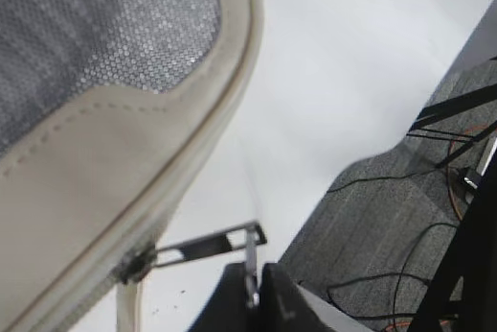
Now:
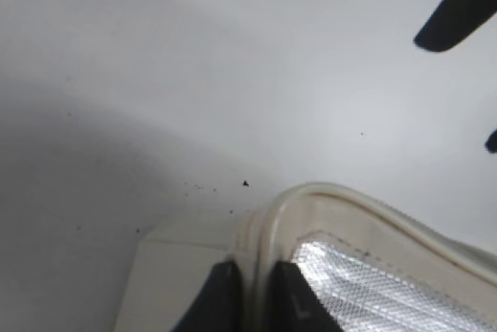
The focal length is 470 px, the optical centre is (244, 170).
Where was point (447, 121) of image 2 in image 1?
[318, 17]
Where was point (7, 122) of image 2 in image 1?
out of view
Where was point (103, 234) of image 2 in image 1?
out of view
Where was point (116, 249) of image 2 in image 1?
out of view
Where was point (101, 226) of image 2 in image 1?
out of view
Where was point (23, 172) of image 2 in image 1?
out of view
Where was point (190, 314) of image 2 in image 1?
on the gripper
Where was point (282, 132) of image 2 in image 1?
out of view
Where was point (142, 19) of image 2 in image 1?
out of view
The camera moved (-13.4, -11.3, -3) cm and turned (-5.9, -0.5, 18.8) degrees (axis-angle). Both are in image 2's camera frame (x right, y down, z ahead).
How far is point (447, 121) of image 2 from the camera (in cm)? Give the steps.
In image 1: (318, 17)
Lens distortion: small
Without the rotation = (318, 17) rotated by (5.9, 0.5, -18.8) degrees = (262, -55)
Parallax in x = 262 − 447 = -185 px
Pixels from centre = 262 − 244 = 18 px
Depth = (focal length × move right − pixels from centre × move ahead) / parallax = (470 × (-13.4) − 18 × (-3)) / (-185) = (-6298 − (-54)) / (-185) = -6244 / (-185) = 33.8 cm
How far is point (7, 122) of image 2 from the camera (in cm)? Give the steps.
In image 1: out of view, so can't triangulate
Depth ≈ 23.9 cm
